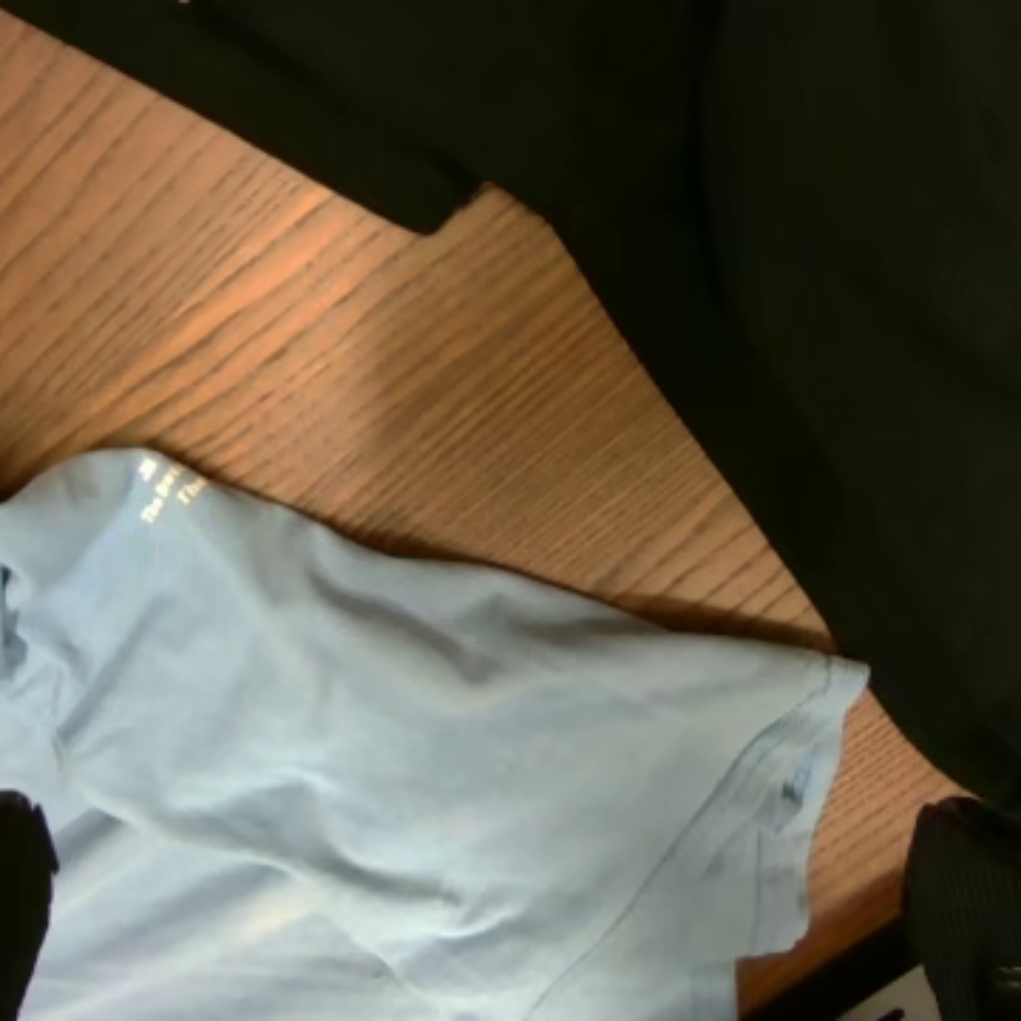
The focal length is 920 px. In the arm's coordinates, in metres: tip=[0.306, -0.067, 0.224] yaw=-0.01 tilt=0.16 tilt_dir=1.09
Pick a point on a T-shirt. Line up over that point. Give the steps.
T-shirt: pixel (432, 795)
Where the gripper would land: (432, 418)
Error right in the image ~ -0.002 m
Error up in the image ~ -0.146 m
Image right, in the arm's axes = (cos(yaw), sin(yaw)) = (cos(-0.01), sin(-0.01)) = (1.000, -0.010)
Image up, in the arm's axes = (-sin(yaw), cos(yaw)) = (0.010, 1.000)
Move = error right * image right + error up * image up = -0.002 * (1.000, -0.010) + (-0.146) * (0.010, 1.000) = (-0.003, -0.146) m
Target = tip + move = (0.306, -0.067) + (-0.003, -0.146) = (0.303, -0.213) m
Length of the move = sqrt((-0.003)**2 + (-0.146)**2) = 0.146 m
Lined up already (within 0.02 m)? 0.146 >= 0.02, so no
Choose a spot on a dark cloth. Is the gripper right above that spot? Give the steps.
Dark cloth: pixel (979, 236)
Where the gripper would land: (432, 418)
Error right in the image ~ 0.181 m
Error up in the image ~ 0.061 m
Image right, in the arm's axes = (cos(yaw), sin(yaw)) = (cos(-0.01), sin(-0.01)) = (1.000, -0.010)
Image up, in the arm's axes = (-sin(yaw), cos(yaw)) = (0.010, 1.000)
Move = error right * image right + error up * image up = 0.181 * (1.000, -0.010) + 0.061 * (0.010, 1.000) = (0.182, 0.059) m
Target = tip + move = (0.306, -0.067) + (0.182, 0.059) = (0.488, -0.008) m
Length of the move = sqrt(0.182**2 + 0.059**2) = 0.191 m
Lined up (within 0.02 m)? 0.191 >= 0.02, so no
